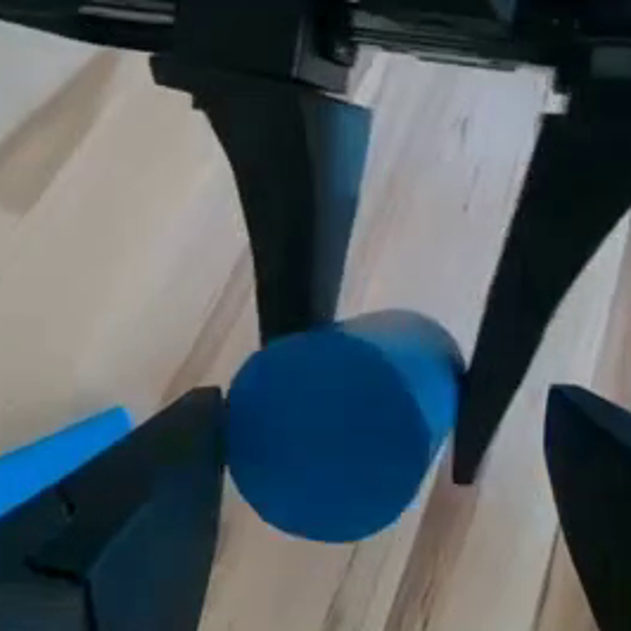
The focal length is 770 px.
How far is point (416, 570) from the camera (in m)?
0.253
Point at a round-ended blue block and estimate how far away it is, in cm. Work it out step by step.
Position in the image: (345, 392)
Endpoints: (322, 329), (377, 530)
Span in pixels = √((377 − 322)² + (530 − 329)²) = 208 px
Physical span ≈ 2.8 cm
Distance = focal length × physical span ÷ span in pixels = 770 × 2.8 ÷ 208 = 10.4 cm
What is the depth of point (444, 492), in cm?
26.6
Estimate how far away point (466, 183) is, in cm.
33.2
